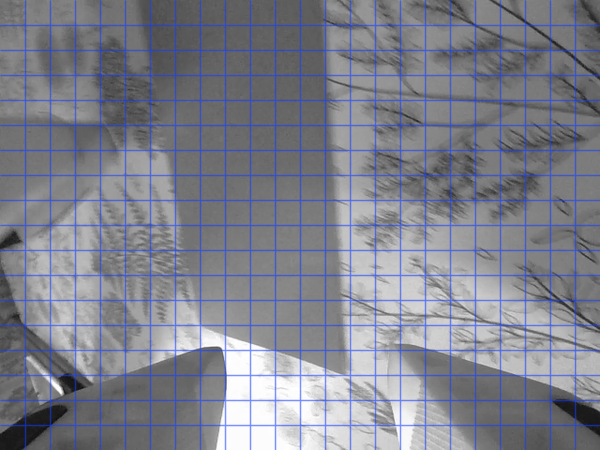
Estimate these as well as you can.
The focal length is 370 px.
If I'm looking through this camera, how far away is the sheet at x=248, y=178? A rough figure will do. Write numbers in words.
Sixteen centimetres
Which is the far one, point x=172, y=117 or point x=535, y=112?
Point x=172, y=117
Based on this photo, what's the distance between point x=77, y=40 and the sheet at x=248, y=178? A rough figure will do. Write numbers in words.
Sixteen centimetres
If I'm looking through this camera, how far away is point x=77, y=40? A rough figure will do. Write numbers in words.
Twenty-two centimetres
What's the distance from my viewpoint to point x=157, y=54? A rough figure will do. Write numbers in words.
Eighteen centimetres
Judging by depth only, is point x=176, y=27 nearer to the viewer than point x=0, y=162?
No
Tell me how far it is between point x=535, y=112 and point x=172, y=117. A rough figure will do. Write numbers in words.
Sixteen centimetres
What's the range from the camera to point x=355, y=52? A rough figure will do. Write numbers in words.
Twelve centimetres
